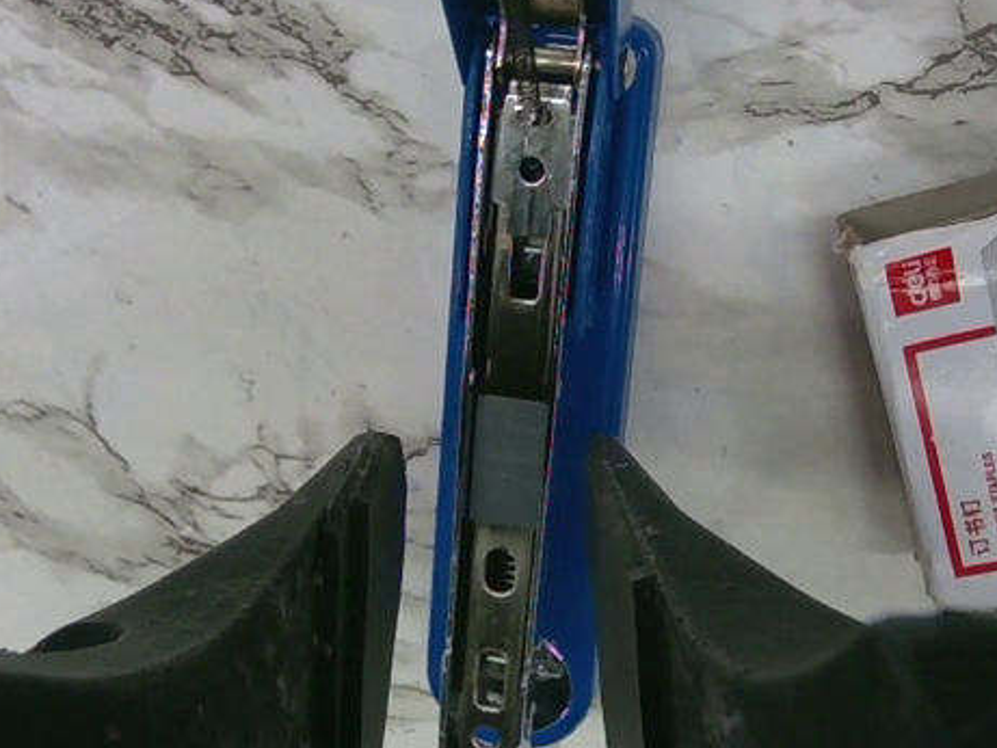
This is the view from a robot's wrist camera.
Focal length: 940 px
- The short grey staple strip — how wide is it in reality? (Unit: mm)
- 12 millimetres
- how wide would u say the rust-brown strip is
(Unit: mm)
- no rust-brown strip in view
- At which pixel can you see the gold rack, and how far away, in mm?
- not in this picture
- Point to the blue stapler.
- 604,228
